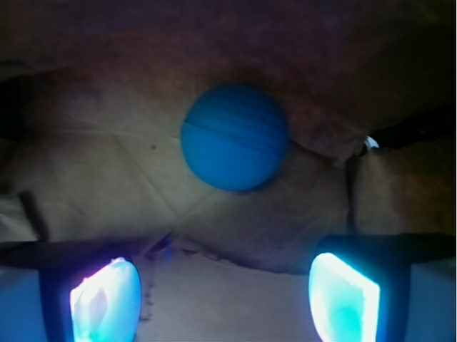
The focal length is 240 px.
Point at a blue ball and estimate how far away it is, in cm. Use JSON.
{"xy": [235, 128], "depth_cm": 7.9}
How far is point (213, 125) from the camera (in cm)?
7.9
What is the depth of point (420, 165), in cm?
7.6
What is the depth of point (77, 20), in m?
0.060
